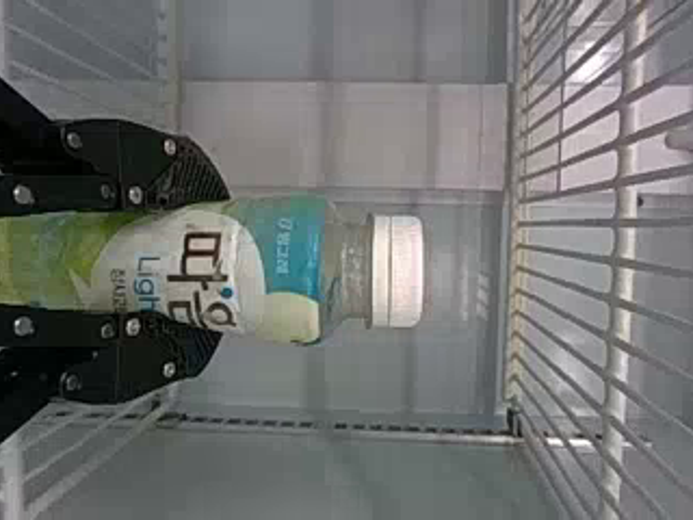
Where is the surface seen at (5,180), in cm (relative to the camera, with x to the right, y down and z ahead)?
(-7.1, -1.6, 10.1)

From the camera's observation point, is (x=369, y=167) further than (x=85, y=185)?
Yes

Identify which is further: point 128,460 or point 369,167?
point 369,167

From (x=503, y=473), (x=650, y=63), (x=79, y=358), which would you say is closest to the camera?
(x=79, y=358)

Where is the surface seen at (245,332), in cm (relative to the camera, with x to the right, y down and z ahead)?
(-3.3, 2.4, 15.6)

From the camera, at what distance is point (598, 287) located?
375mm

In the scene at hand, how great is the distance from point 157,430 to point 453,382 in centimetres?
24.2

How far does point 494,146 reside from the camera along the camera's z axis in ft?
1.184

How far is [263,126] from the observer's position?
1.254 ft

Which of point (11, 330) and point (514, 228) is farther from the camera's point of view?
point (514, 228)

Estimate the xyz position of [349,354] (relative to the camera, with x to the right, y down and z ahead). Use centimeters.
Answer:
(0.3, 8.2, 41.0)

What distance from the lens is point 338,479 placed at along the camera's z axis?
29.8cm

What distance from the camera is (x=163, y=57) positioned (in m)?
0.379

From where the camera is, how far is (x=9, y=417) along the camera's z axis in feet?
0.355

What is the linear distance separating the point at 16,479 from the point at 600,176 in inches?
15.99

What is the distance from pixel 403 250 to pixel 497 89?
0.258 metres

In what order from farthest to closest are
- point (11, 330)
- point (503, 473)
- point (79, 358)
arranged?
1. point (503, 473)
2. point (79, 358)
3. point (11, 330)

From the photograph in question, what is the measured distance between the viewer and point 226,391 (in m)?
0.424

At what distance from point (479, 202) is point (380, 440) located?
0.203m

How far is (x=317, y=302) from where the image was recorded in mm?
144

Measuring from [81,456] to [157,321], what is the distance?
0.253 metres

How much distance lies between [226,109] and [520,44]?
0.772 ft

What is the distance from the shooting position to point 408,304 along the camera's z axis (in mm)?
152
